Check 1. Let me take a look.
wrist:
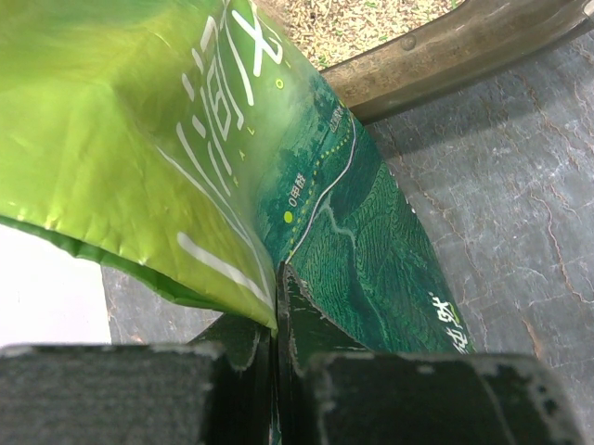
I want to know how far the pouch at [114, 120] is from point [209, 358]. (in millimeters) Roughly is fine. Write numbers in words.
fifty-seven millimetres
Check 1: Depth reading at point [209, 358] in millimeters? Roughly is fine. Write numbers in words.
thirty-three millimetres
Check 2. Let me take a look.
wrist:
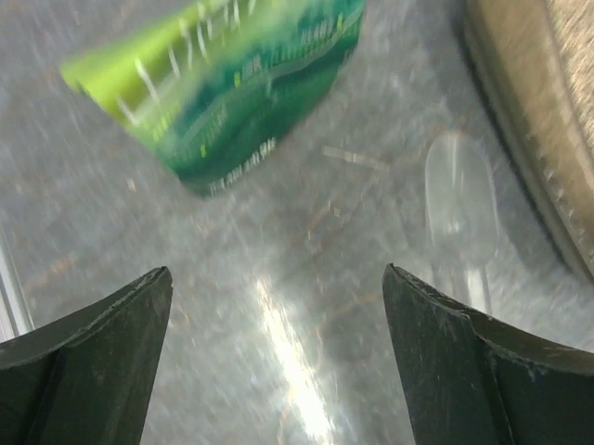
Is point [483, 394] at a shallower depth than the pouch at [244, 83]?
yep
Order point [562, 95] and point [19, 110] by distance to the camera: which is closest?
point [562, 95]
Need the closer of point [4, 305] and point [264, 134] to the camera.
point [264, 134]
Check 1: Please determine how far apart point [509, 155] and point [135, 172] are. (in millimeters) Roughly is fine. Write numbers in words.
two hundred fifty-two millimetres
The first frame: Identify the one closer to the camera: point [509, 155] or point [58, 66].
point [58, 66]
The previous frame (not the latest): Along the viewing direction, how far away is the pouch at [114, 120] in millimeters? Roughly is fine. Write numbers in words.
seventy-four millimetres
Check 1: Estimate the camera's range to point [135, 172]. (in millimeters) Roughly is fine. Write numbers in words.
seventy-five millimetres
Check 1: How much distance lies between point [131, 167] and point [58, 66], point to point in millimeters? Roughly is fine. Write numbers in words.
twenty-four millimetres
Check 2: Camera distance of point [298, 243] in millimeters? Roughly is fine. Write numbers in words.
four hundred three millimetres
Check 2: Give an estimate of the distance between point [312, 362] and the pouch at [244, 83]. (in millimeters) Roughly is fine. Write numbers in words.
two hundred sixty-five millimetres
